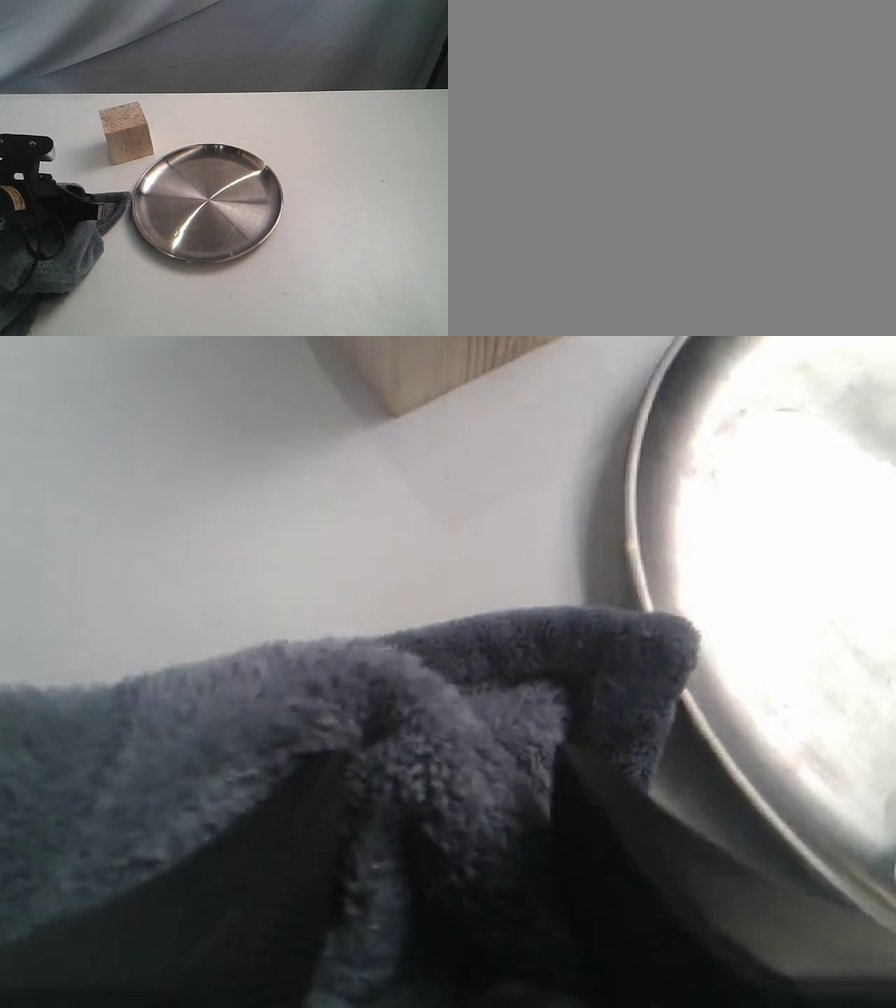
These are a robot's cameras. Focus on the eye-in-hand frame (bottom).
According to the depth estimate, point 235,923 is 63 mm from the camera.
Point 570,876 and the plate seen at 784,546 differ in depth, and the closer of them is point 570,876.
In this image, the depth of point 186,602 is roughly 200 mm.
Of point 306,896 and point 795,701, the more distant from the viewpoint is point 795,701.
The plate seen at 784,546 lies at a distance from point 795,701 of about 51 mm.
